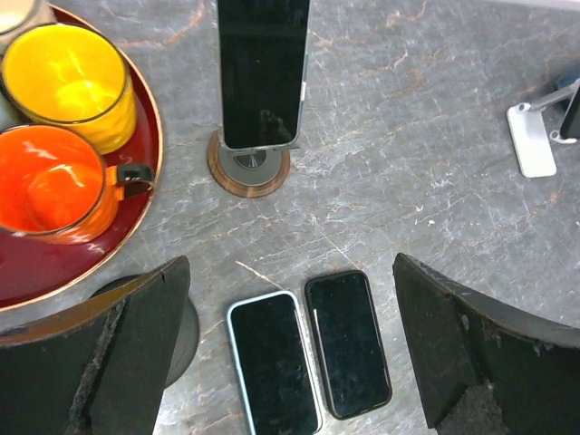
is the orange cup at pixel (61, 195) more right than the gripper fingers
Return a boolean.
False
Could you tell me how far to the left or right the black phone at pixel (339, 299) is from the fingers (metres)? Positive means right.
0.051
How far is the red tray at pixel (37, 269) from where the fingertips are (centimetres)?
29.1
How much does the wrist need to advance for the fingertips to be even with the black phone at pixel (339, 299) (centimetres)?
10.1
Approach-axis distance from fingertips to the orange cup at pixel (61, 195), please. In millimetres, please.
147
